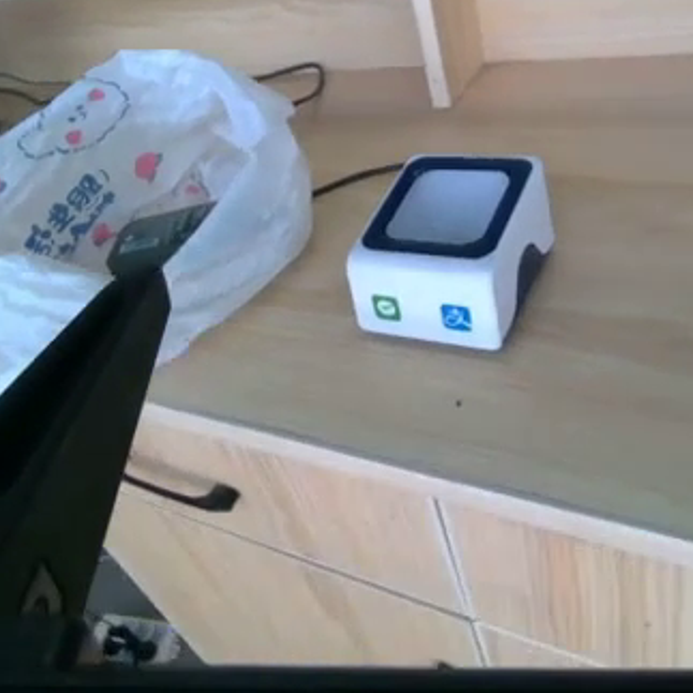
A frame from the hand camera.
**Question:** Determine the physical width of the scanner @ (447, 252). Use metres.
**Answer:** Somewhere near 0.109 m.

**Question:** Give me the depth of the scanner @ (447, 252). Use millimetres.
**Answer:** 378 mm or so.

